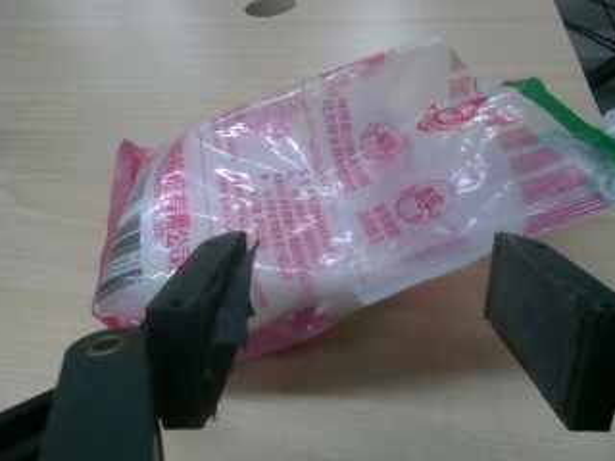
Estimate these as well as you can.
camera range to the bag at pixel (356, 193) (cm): 14.5
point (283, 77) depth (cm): 31.0
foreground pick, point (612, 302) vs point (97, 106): point (612, 302)
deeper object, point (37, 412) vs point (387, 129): point (387, 129)
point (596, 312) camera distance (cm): 6.4
